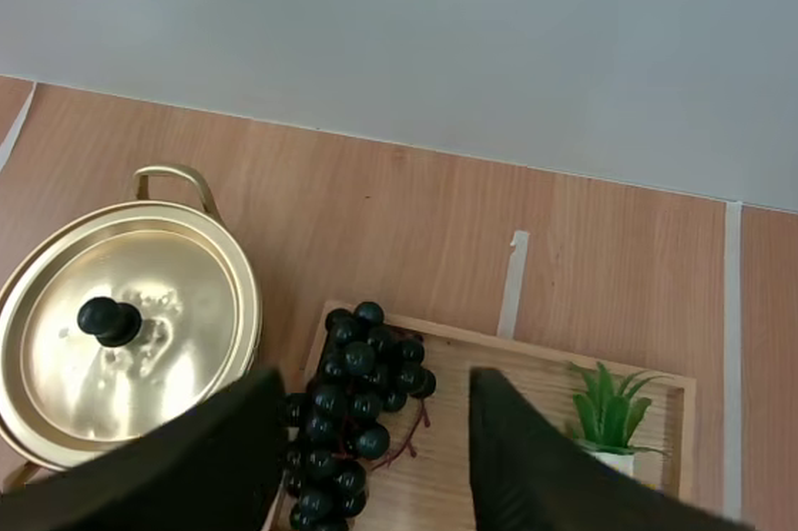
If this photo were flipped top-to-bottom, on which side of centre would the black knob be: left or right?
Left
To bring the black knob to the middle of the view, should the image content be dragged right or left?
Right
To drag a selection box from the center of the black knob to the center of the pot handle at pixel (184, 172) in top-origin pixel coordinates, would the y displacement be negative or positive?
Negative
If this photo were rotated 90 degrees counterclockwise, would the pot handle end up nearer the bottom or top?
Bottom
